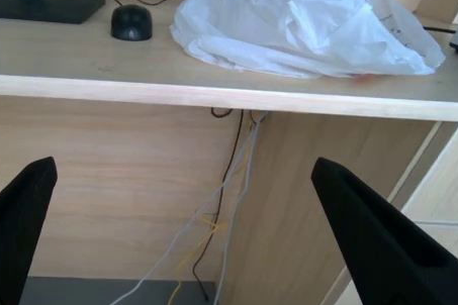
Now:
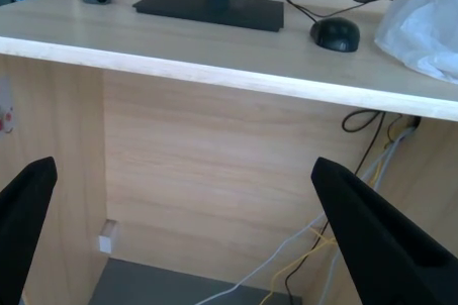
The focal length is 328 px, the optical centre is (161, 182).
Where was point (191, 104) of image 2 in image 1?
[57, 105]
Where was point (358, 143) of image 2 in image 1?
[229, 128]
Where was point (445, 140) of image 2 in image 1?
[290, 118]
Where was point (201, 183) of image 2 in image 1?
[89, 185]
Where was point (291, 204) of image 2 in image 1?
[182, 195]
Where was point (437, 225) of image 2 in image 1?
[290, 201]
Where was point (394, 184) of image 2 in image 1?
[263, 164]
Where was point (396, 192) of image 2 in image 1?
[264, 172]
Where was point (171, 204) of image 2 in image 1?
[64, 210]
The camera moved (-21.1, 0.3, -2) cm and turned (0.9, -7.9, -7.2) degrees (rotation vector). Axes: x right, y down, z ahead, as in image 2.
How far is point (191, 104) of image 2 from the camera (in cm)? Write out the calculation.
Match in image 1: (57, 105)
Lens distortion: small
Corrected for the turn = (57, 105) rotated by (-0.9, 7.9, 7.2) degrees = (115, 104)
Disparity in x = 115 - 191 = -76 px
Pixels from centre = 115 - 161 = -46 px
Depth = (focal length * move right - pixels from centre * move ahead) / disparity = (328 * (-21.1) - (-46) * (-2)) / (-76) = (-6920.8 - 92) / (-76) = -7012.8 / (-76) = 92.3 cm
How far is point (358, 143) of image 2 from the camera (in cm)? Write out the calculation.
Match in image 1: (229, 128)
Lens distortion: small
Corrected for the turn = (229, 128) rotated by (-0.9, 7.9, 7.2) degrees = (284, 143)
Disparity in x = 284 - 358 = -74 px
Pixels from centre = 284 - 161 = 123 px
Depth = (focal length * move right - pixels from centre * move ahead) / disparity = (328 * (-21.1) - 123 * (-2)) / (-74) = (-6920.8 - (-246)) / (-74) = -6674.8 / (-74) = 90.2 cm
